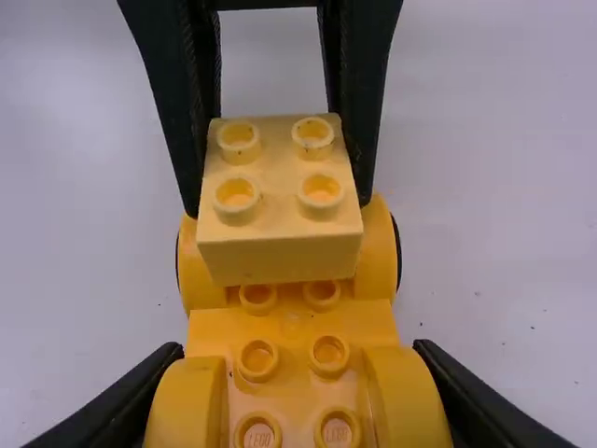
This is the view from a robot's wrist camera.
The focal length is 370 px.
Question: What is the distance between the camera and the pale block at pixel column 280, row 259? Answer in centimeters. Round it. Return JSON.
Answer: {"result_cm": 8}

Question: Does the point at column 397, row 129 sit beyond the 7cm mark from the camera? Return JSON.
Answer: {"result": true}

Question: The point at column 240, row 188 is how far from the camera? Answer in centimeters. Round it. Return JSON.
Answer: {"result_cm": 8}

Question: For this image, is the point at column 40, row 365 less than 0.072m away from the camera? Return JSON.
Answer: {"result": false}

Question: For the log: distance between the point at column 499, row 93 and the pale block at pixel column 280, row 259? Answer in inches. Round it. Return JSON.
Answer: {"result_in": 7}

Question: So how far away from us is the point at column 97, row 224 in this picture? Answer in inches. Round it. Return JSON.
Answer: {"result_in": 5}

